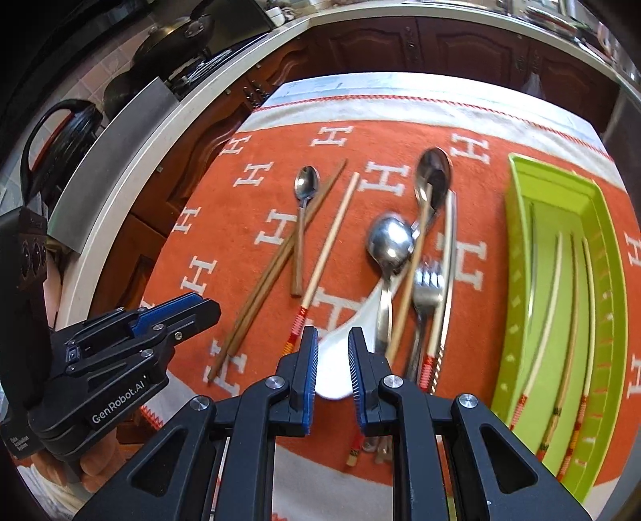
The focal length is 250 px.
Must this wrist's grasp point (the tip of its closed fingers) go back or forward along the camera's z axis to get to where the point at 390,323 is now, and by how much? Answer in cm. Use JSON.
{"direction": "forward", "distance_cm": 4.7}

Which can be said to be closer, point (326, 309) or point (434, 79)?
point (326, 309)

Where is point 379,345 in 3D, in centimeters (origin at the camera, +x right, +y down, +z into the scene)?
(3.5, 5.1, 17.2)

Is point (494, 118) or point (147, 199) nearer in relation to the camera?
point (494, 118)

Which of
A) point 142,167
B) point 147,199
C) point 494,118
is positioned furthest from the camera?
point 147,199

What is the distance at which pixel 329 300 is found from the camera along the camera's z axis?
0.205 m

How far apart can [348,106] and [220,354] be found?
14.54 inches

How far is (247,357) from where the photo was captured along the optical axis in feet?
0.676

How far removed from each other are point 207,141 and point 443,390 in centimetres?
56.5

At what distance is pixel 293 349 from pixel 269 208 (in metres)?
0.158

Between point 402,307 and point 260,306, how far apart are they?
127 mm

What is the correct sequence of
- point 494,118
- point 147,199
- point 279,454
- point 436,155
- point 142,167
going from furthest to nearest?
point 147,199, point 142,167, point 494,118, point 436,155, point 279,454

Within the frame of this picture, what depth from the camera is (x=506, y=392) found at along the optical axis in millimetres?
113

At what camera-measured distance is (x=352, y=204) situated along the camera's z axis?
0.772 ft

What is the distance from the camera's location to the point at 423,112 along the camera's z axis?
0.863ft

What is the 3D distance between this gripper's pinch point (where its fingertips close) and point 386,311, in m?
0.066

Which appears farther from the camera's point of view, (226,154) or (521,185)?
(226,154)

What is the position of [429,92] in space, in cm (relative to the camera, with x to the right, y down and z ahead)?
(15.4, -28.7, 28.2)

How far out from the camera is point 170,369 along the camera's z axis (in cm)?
22.4

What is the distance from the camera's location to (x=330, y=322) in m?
0.198

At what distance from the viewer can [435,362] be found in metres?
0.160

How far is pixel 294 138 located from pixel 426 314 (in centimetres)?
28.8

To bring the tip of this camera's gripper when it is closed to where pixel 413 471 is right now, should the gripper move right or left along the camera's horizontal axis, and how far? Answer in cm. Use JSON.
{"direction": "right", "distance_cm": 1.8}

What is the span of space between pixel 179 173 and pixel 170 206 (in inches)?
2.66

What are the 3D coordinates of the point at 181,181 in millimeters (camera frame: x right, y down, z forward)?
(-294, -186, 392)

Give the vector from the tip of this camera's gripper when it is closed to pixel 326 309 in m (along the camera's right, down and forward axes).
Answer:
(-0.005, -0.009, 0.074)

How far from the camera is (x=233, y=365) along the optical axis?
207 millimetres
